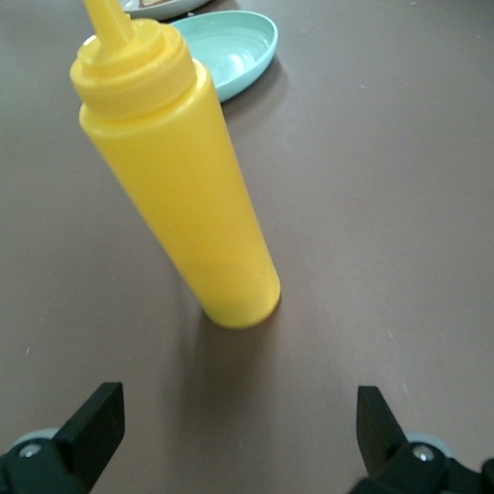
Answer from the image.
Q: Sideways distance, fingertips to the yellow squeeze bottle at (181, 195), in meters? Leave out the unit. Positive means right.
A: -0.021
